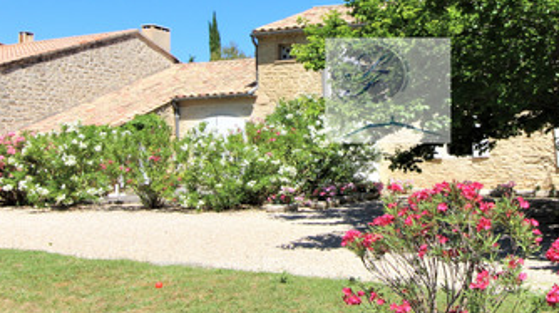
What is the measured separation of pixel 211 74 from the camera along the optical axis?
22.3 metres

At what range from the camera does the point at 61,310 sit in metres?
5.98

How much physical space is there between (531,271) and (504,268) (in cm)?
320

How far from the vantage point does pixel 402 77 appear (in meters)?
9.82

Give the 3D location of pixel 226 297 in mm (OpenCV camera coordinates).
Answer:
(-443, 1266, 6139)

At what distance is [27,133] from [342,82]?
313 inches

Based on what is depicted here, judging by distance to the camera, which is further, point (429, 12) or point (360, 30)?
point (360, 30)

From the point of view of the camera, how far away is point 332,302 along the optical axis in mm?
5830

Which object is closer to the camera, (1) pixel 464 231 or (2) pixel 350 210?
(1) pixel 464 231

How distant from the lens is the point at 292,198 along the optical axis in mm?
14174

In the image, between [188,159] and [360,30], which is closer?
[360,30]

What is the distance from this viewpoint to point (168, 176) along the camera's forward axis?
1448cm

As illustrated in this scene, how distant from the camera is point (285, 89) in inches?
731

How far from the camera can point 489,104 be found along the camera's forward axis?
7397 mm

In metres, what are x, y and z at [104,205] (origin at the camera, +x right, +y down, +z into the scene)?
(-3.97, 1.07, 16.00)

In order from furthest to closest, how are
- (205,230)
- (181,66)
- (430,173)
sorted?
(181,66) > (430,173) > (205,230)

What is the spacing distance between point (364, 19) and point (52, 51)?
16.7 metres

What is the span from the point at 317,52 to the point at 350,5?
998 mm

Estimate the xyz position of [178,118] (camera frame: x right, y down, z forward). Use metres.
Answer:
(-2.98, -1.22, 20.12)

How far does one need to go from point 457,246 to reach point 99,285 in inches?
158

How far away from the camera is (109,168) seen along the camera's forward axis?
14878 millimetres

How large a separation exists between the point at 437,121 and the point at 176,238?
14.6 feet

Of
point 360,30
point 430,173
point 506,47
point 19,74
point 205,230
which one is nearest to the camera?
point 506,47
